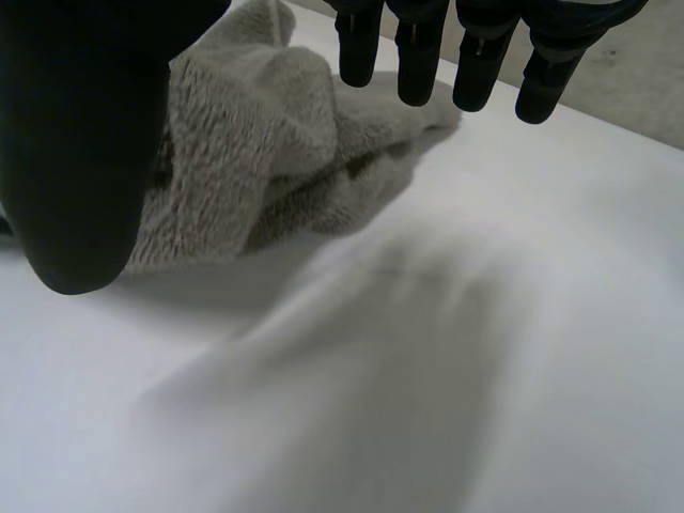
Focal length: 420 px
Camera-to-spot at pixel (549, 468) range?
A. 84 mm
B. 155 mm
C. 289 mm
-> B
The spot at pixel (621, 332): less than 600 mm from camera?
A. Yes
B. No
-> A
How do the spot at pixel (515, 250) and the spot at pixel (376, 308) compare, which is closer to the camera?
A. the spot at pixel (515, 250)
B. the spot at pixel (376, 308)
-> B
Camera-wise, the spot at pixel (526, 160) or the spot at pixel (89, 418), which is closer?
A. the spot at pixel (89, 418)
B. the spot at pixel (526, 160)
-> A
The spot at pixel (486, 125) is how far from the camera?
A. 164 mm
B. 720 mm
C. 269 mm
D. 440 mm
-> D
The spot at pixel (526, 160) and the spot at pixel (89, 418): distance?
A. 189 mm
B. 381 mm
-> B
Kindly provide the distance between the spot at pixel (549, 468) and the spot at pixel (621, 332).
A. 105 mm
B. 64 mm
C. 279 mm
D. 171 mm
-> A
